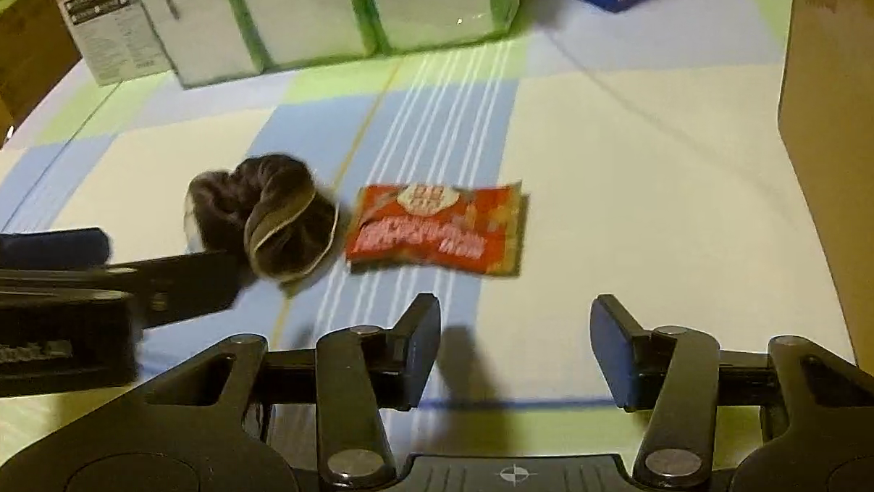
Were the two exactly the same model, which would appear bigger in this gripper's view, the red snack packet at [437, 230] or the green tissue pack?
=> The red snack packet.
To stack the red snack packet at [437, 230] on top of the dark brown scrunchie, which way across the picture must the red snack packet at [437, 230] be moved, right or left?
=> Left.
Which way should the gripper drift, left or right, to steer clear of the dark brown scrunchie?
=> Right.
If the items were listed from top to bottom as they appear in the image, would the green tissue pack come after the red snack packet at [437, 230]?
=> No.
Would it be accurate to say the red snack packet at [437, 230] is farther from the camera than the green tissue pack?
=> No.
